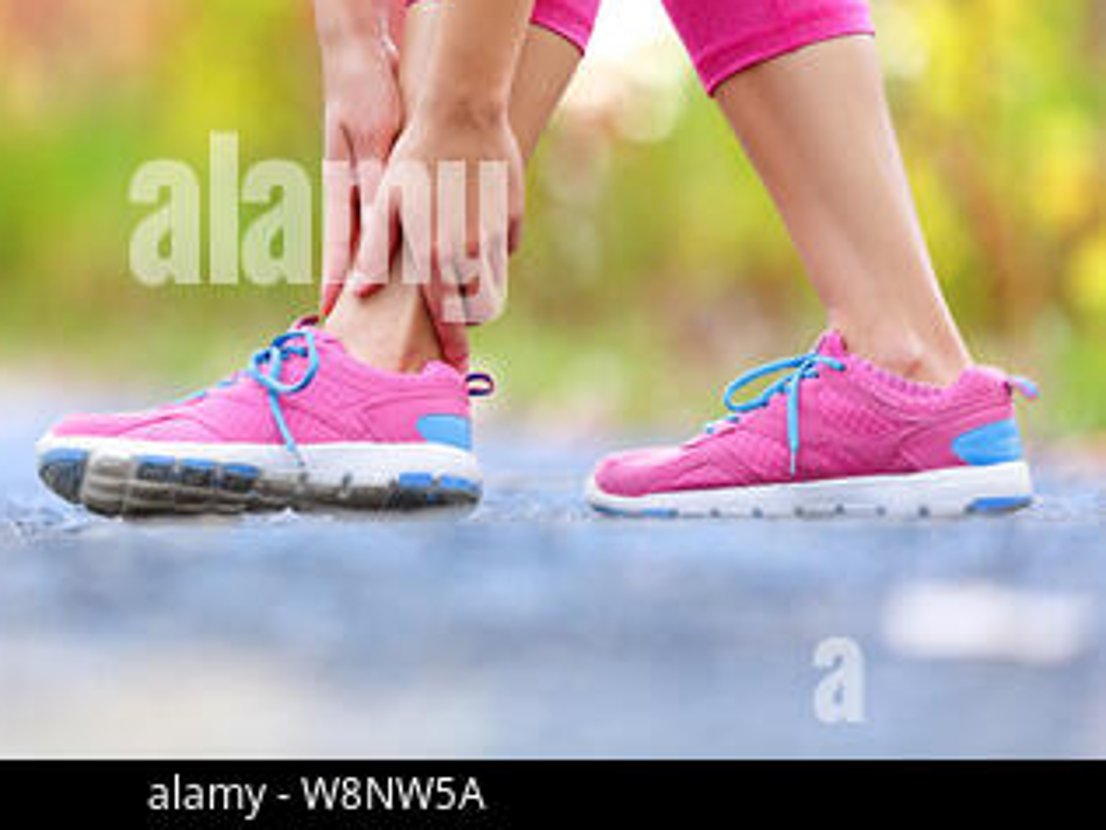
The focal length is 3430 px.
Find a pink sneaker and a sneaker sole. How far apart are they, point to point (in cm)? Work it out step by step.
Pink sneaker: pixel (834, 446), depth ≈ 207.2 cm
Sneaker sole: pixel (838, 495), depth ≈ 207.6 cm
Difference in the image plane ≈ 3.0 cm
Depth difference = 207.6 - 207.2 = 0.4 cm
Distance = sqrt(difference in the image plane^2 + depth difference^2) = sqrt(3.0^2 + 0.4^2) = 3.0 cm
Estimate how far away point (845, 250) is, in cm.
206.5
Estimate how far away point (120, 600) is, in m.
1.783
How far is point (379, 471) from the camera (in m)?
1.997
